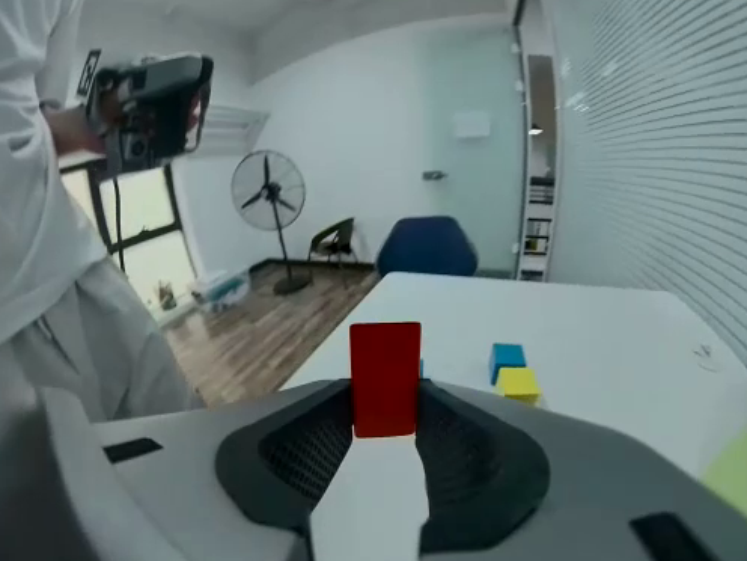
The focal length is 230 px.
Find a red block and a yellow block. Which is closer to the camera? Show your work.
Red block: at (387, 376), depth: about 9.9 cm
Yellow block: at (515, 383), depth: about 16.3 cm
Comparison: 9.9 < 16.3
Closer: red block
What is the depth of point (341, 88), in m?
1.855
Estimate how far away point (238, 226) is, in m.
2.802
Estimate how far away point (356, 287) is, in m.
2.312
